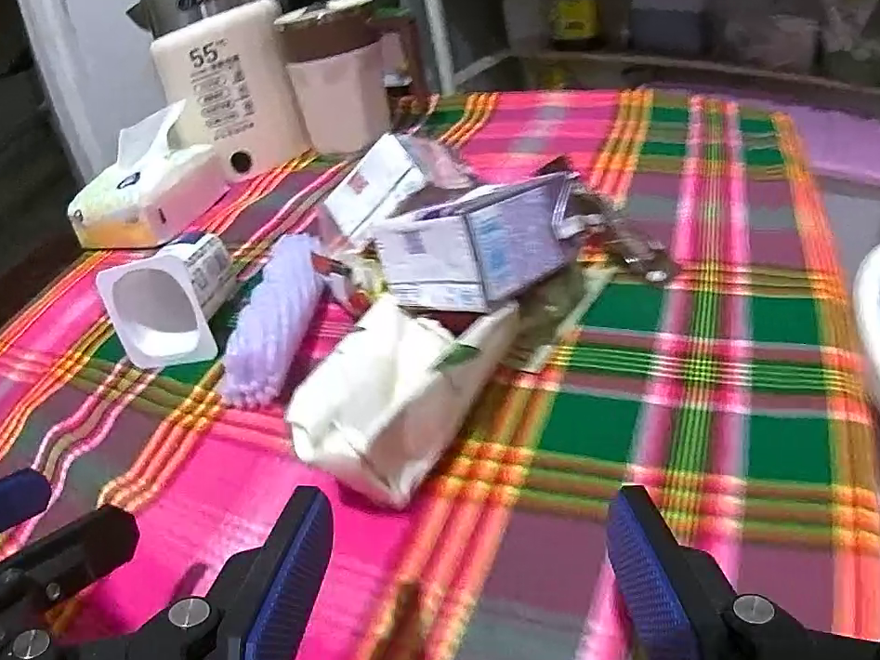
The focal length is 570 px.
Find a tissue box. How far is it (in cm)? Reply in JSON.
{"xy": [471, 253], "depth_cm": 19.2}
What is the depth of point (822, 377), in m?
0.20
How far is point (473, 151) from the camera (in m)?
0.43
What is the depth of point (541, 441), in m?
0.21
